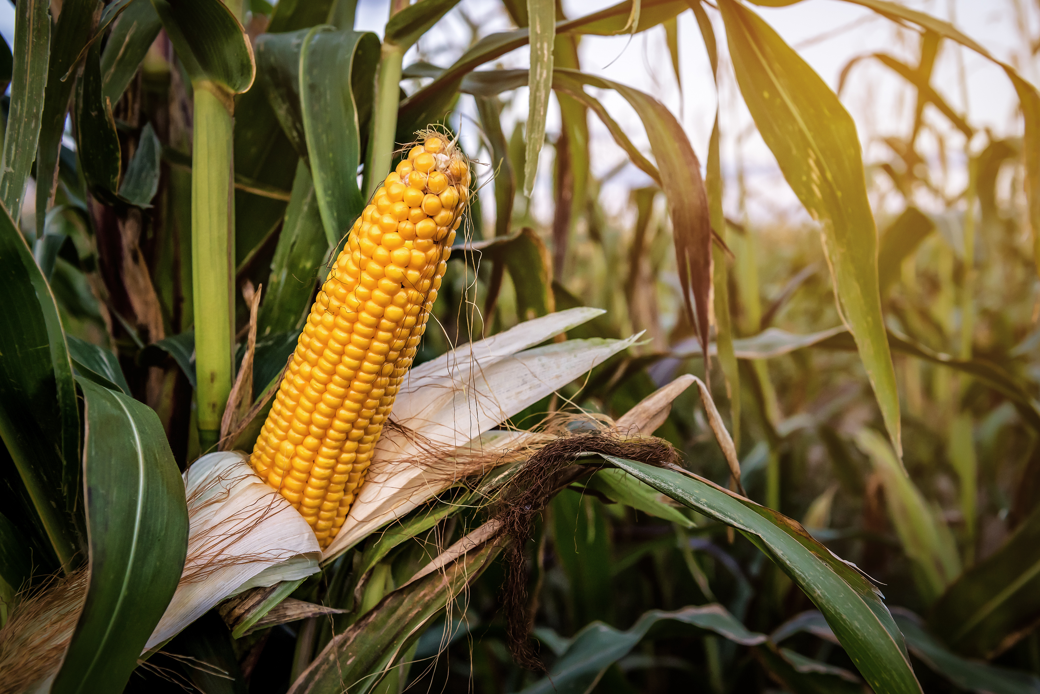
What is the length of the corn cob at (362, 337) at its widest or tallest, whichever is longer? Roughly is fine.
approx. 17 centimeters
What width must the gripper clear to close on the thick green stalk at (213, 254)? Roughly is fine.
approx. 2 centimeters
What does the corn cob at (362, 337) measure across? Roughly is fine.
approx. 5 centimeters
